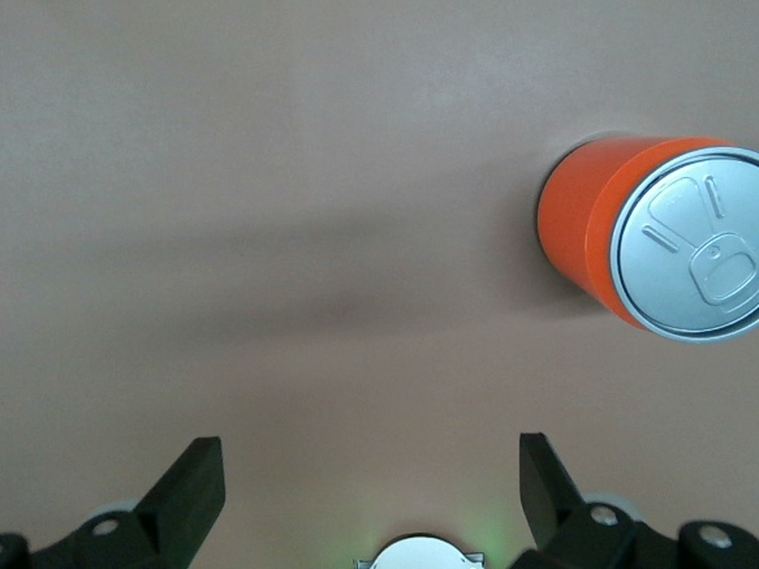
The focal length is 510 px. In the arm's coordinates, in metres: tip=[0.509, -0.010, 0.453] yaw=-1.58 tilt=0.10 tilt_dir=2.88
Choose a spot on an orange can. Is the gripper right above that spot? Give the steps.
Orange can: at (681, 231)
Where the gripper would land: (402, 226)
Gap right in the image: about 0.227 m
Gap up in the image: about 0.026 m
Image right, in the arm's axes = (cos(yaw), sin(yaw)) = (cos(-1.58), sin(-1.58)) = (-0.009, -1.000)
Image up, in the arm's axes = (-sin(yaw), cos(yaw)) = (1.000, -0.009)
Move = gap right * image right + gap up * image up = 0.227 * (-0.009, -1.000) + 0.026 * (1.000, -0.009) = (0.024, -0.227) m
New position = tip + move = (0.509, -0.010) + (0.024, -0.227) = (0.533, -0.237) m
Distance to move = sqrt(0.024^2 + (-0.227)^2) = 0.228 m
Lined up (within 0.02 m)? 0.228 >= 0.02, so no
